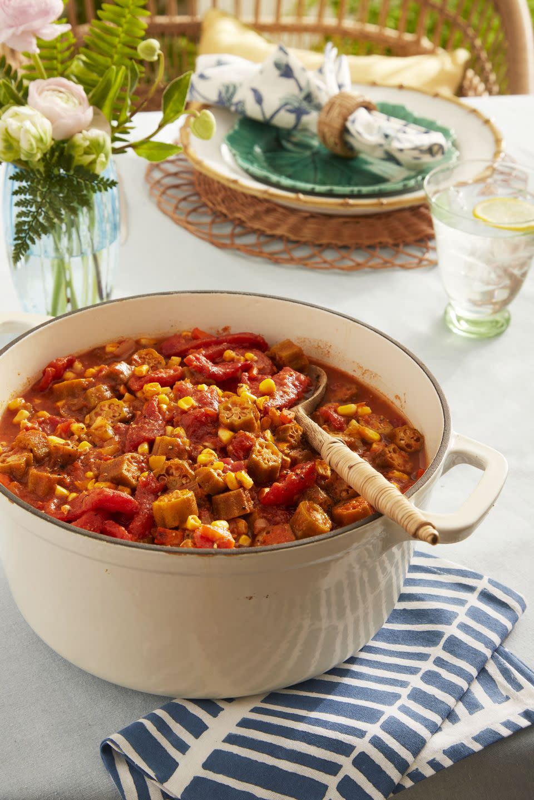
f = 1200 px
sensor-to-white floral napkin at (306, 101) distance (inches) = 43.0
depth at the woven rattan placemat at (288, 225) (inches) = 40.4
foreground pick, the wooden spoon at (361, 469) vs the yellow cushion at (359, 66) = wooden spoon
the green leaf-shaped plate at (321, 163) depth (inches) = 42.7
max dimension of the green leaf-shaped plate at (321, 163) (inches) = 7.9
